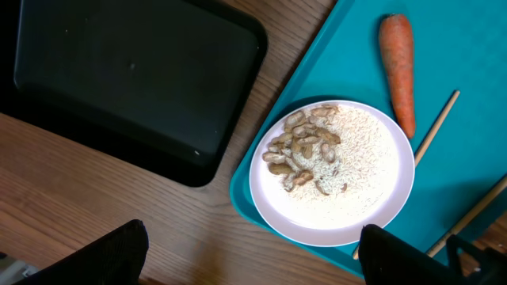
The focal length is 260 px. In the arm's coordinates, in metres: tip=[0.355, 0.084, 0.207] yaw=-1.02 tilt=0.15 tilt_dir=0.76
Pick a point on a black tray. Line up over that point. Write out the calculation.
Black tray: at (129, 71)
Spot straight below the gripper: (259, 116)
Error right in the image ≈ -0.146 m
Error up in the image ≈ 0.049 m
Image right, in the arm's axes = (cos(yaw), sin(yaw)) = (cos(-1.02), sin(-1.02)) = (0.523, -0.852)
Image up, in the arm's axes = (-sin(yaw), cos(yaw)) = (0.852, 0.523)
Move = error right × image right + error up × image up = -0.146 × (0.523, -0.852) + 0.049 × (0.852, 0.523) = (-0.035, 0.150) m
New position = tip + move = (0.355, 0.084) + (-0.035, 0.150) = (0.320, 0.234) m
Distance to move = √((-0.035)² + 0.150²) = 0.154 m
Lined up before the move (within 0.02 m)? 0.154 ≥ 0.02, so no
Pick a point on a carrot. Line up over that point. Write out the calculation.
Carrot: at (394, 32)
Spot straight below the gripper: (259, 116)
Error right in the image ≈ 0.124 m
Error up in the image ≈ 0.088 m
Image right, in the arm's axes = (cos(yaw), sin(yaw)) = (cos(-1.02), sin(-1.02)) = (0.523, -0.852)
Image up, in the arm's axes = (-sin(yaw), cos(yaw)) = (0.852, 0.523)
Move = error right × image right + error up × image up = 0.124 × (0.523, -0.852) + 0.088 × (0.852, 0.523) = (0.140, -0.060) m
New position = tip + move = (0.355, 0.084) + (0.140, -0.060) = (0.495, 0.024) m
Distance to move = √(0.140² + (-0.060)²) = 0.152 m
Lined up before the move (within 0.02 m)? 0.152 ≥ 0.02, so no
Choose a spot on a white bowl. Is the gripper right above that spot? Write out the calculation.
White bowl: at (315, 237)
Spot straight below the gripper: (259, 116)
Error right in the image ≈ 0.073 m
Error up in the image ≈ -0.152 m
Image right, in the arm's axes = (cos(yaw), sin(yaw)) = (cos(-1.02), sin(-1.02)) = (0.523, -0.852)
Image up, in the arm's axes = (-sin(yaw), cos(yaw)) = (0.852, 0.523)
Move = error right × image right + error up × image up = 0.073 × (0.523, -0.852) + (-0.152) × (0.852, 0.523) = (-0.091, -0.142) m
New position = tip + move = (0.355, 0.084) + (-0.091, -0.142) = (0.264, -0.058) m
Distance to move = √((-0.091)² + (-0.142)²) = 0.169 m
Lined up (within 0.02 m)? 0.169 ≥ 0.02, so no
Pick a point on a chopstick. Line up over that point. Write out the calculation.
Chopstick: at (432, 134)
Spot straight below the gripper: (259, 116)
Error right in the image ≈ 0.193 m
Error up in the image ≈ -0.016 m
Image right, in the arm's axes = (cos(yaw), sin(yaw)) = (cos(-1.02), sin(-1.02)) = (0.523, -0.852)
Image up, in the arm's axes = (-sin(yaw), cos(yaw)) = (0.852, 0.523)
Move = error right × image right + error up × image up = 0.193 × (0.523, -0.852) + (-0.016) × (0.852, 0.523) = (0.087, -0.173) m
New position = tip + move = (0.355, 0.084) + (0.087, -0.173) = (0.442, -0.089) m
Distance to move = √(0.087² + (-0.173)²) = 0.194 m
Lined up before the move (within 0.02 m)? 0.194 ≥ 0.02, so no
